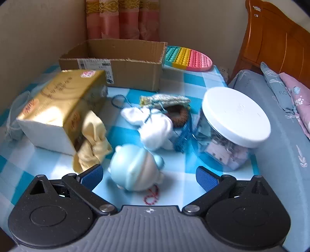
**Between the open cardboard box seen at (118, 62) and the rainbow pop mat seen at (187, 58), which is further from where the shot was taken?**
The rainbow pop mat

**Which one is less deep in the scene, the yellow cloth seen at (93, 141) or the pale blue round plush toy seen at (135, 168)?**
The pale blue round plush toy

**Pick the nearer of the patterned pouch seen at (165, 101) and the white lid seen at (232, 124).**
The white lid

